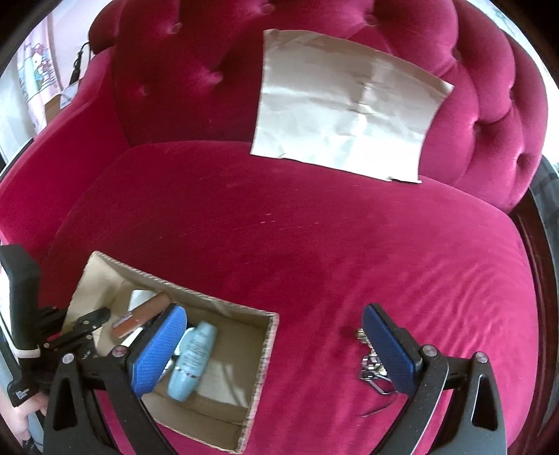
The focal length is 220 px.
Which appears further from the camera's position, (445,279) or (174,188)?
(174,188)

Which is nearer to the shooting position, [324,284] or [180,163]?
[324,284]

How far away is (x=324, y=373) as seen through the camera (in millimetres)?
187

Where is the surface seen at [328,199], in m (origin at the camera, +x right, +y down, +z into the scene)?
(0.076, -0.061, 0.305)

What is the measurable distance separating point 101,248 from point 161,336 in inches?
11.38

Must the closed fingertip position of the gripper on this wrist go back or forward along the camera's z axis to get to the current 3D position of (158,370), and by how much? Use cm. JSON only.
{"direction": "back", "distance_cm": 5.8}

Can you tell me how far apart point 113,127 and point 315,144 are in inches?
19.97

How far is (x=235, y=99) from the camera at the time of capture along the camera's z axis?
343 millimetres

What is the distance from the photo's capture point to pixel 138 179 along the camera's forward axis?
341mm

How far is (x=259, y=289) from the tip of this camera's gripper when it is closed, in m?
0.108

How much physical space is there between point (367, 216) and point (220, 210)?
0.209m

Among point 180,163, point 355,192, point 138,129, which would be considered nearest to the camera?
point 355,192

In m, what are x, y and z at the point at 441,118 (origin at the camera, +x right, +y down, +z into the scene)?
(0.306, -0.228, 0.260)

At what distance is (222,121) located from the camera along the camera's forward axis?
0.380 meters

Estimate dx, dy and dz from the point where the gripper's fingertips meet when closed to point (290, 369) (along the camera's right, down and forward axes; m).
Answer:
(0.012, 0.093, 0.060)

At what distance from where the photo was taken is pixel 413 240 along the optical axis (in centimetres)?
26.7

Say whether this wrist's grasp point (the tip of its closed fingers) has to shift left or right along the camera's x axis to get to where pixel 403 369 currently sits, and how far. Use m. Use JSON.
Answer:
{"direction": "right", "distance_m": 0.048}

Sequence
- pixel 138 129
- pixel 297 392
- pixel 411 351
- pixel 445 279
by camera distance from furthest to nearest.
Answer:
pixel 138 129, pixel 445 279, pixel 297 392, pixel 411 351

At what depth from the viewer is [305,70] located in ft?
0.870

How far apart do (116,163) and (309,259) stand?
490 millimetres

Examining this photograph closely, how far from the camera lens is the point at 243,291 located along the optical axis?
0.232 metres

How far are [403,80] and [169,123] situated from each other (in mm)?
476

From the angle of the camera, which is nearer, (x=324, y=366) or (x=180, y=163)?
(x=324, y=366)

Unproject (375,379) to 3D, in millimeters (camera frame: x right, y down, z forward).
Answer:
(106, 148, 178)

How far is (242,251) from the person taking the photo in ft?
0.849

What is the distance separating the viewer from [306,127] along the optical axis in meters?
0.336

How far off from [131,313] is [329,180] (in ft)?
1.060
